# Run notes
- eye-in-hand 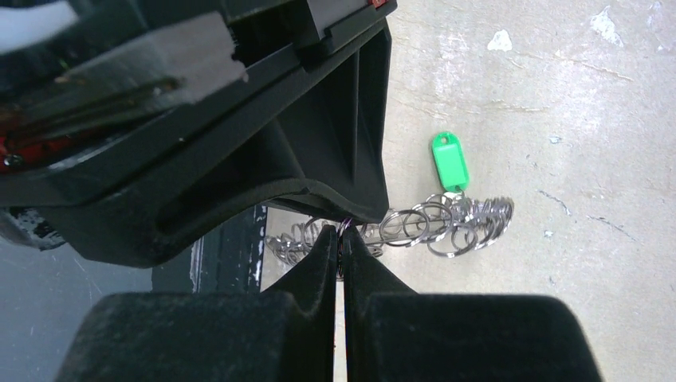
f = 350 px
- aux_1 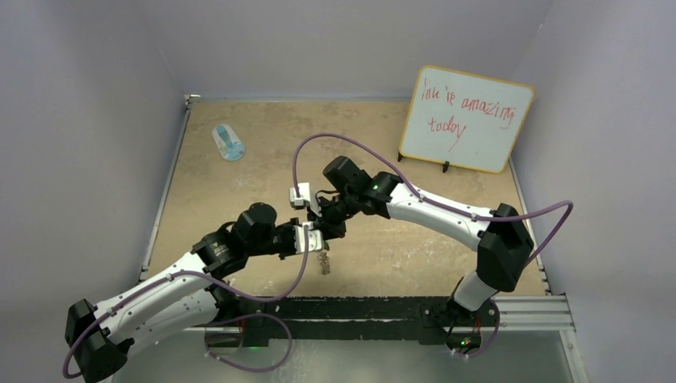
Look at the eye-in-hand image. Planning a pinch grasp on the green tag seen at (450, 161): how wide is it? About 0.9 inches.
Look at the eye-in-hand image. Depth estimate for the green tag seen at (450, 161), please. About 10.7 inches.
